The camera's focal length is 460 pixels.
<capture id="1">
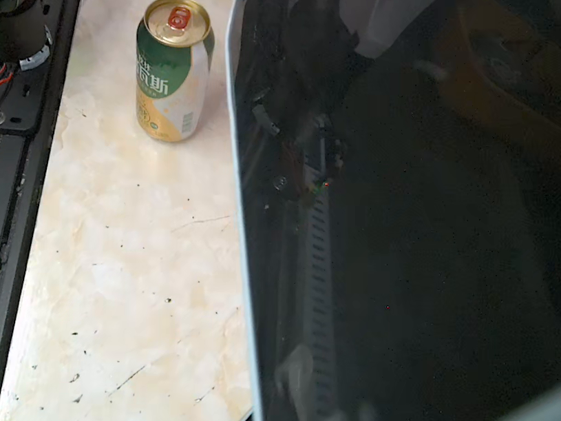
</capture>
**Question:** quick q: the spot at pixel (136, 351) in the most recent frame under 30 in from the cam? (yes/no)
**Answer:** Yes

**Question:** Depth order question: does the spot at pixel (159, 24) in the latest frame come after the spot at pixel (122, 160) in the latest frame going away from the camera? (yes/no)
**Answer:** No

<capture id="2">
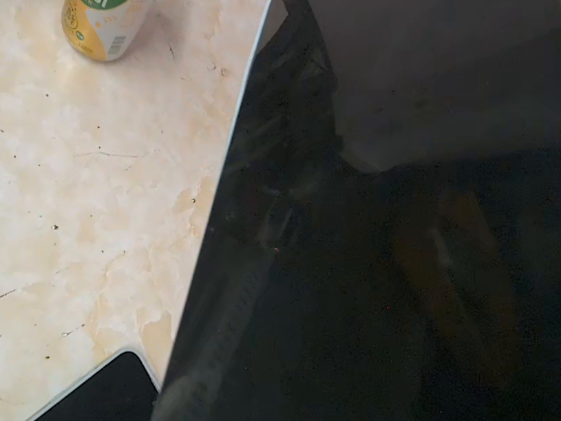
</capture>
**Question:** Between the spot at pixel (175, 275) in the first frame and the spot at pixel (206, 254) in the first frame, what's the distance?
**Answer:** 1.3 in

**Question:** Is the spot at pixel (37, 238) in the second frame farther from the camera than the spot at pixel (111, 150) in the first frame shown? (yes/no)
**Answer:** No

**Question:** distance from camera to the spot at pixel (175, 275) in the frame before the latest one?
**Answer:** 15.0 in

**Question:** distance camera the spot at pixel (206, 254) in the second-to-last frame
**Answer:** 15.7 in

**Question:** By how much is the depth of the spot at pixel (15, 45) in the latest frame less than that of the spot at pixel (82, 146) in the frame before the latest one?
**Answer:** 2.5 in

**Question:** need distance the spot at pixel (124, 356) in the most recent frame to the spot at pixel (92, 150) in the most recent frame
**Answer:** 6.2 in

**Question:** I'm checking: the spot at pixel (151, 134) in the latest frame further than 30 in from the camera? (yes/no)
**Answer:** No

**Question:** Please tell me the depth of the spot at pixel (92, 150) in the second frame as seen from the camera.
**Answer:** 14.3 in

